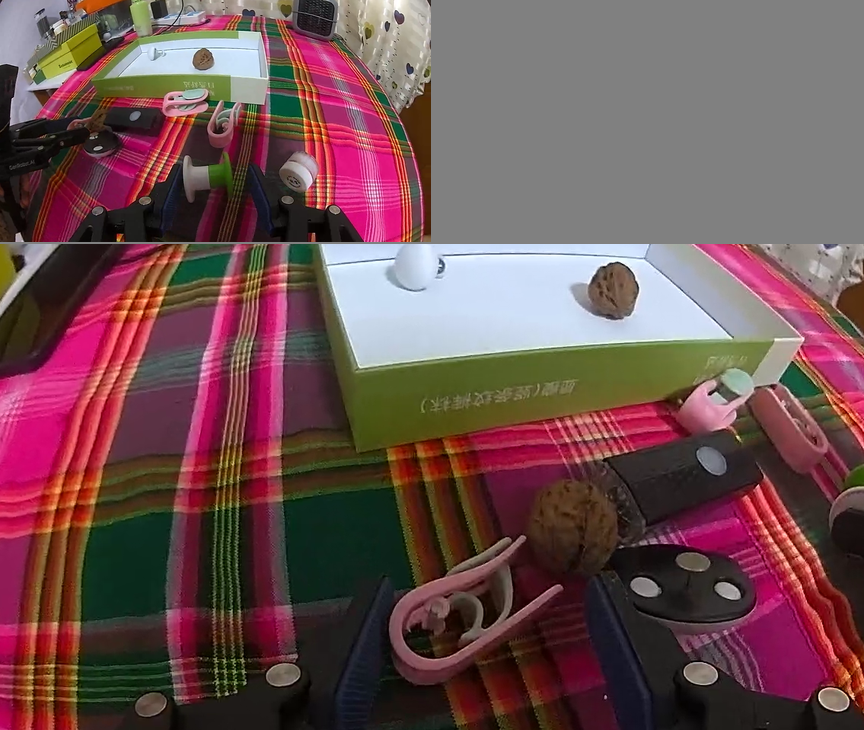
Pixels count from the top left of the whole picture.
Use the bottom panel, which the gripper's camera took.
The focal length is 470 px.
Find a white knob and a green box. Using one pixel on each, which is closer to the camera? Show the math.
White knob: at (413, 263), depth: about 21.7 cm
Green box: at (566, 388), depth: about 17.1 cm
Comparison: 17.1 < 21.7
Closer to the camera: green box
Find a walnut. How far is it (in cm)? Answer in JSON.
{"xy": [574, 528], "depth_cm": 13.0}
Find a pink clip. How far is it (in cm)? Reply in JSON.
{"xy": [468, 622], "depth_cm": 11.7}
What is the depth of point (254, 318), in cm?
20.2
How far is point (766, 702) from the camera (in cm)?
6.7
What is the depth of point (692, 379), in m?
0.20
